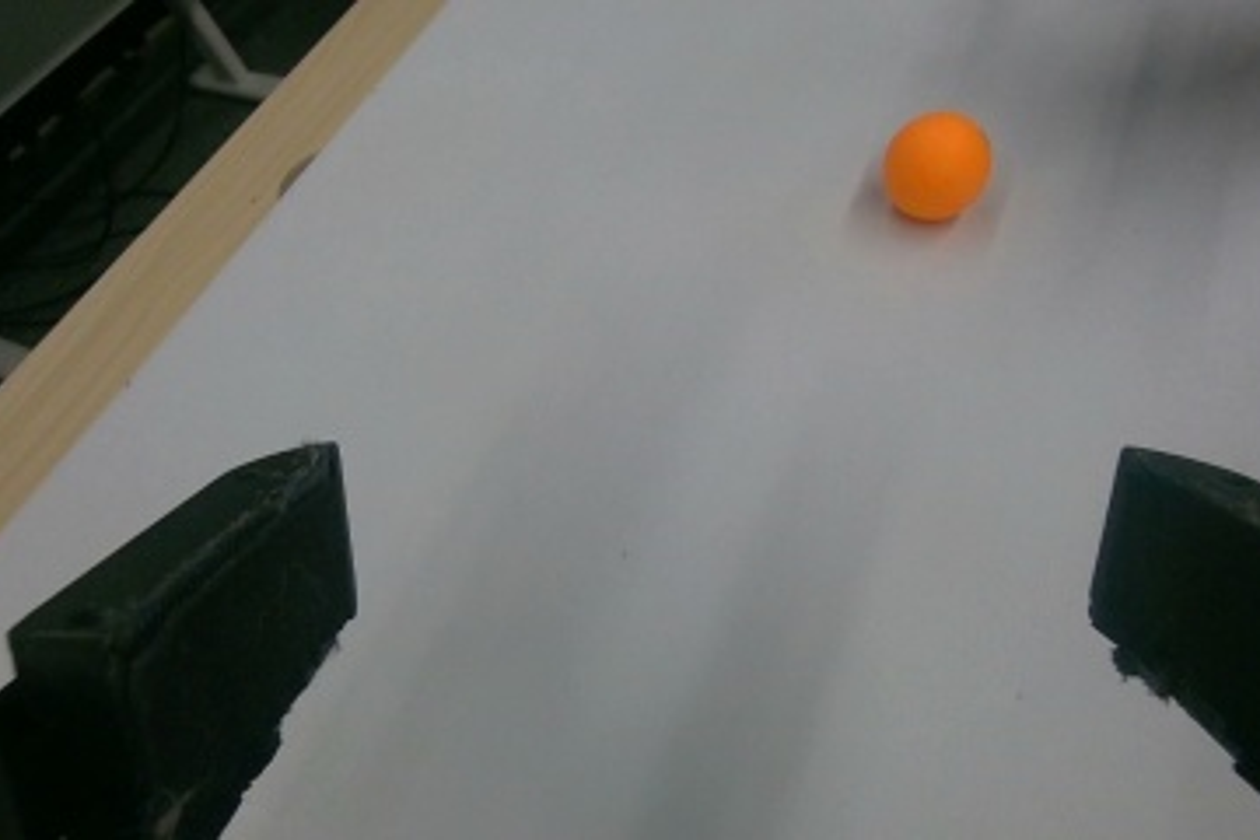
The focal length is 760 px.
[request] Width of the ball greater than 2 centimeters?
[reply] yes
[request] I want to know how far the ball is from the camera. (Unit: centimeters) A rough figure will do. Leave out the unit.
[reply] 28
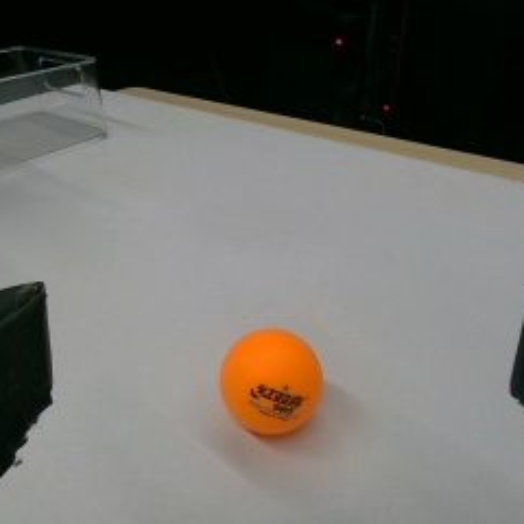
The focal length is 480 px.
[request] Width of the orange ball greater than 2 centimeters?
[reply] yes
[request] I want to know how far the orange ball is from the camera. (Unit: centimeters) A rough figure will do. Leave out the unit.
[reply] 17
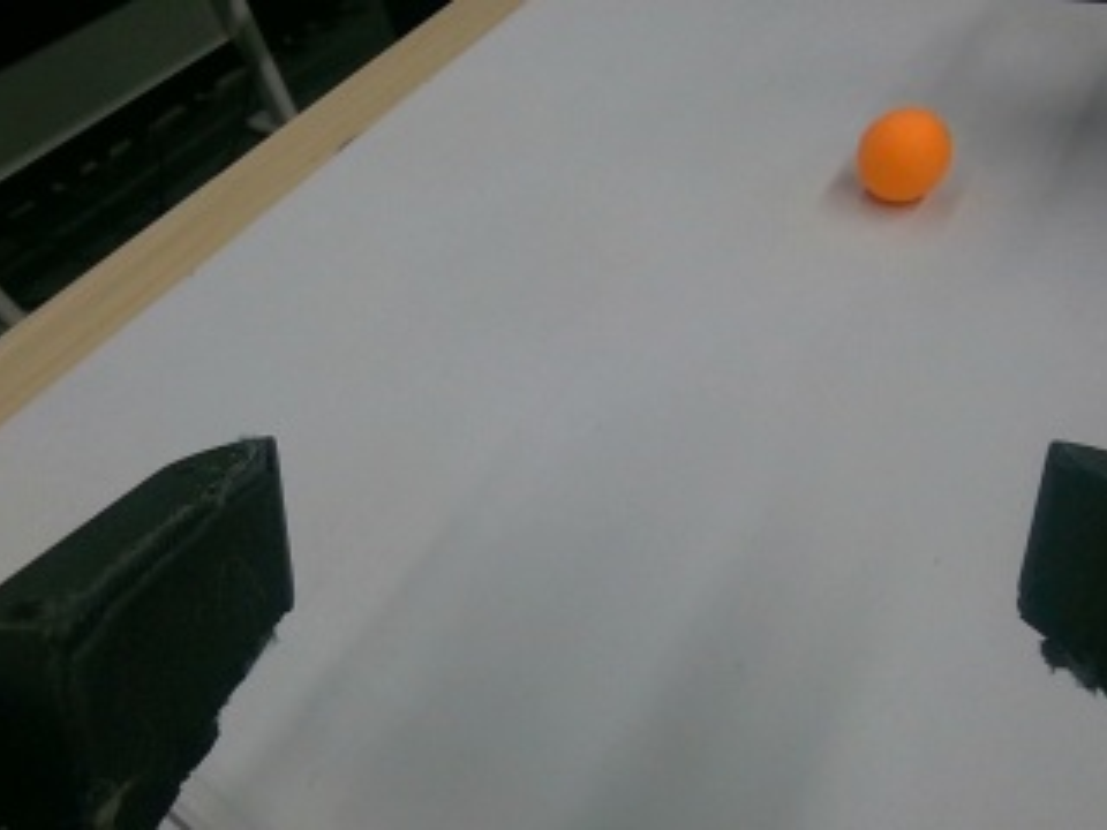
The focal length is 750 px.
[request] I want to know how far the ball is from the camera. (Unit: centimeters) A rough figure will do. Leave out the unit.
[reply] 33
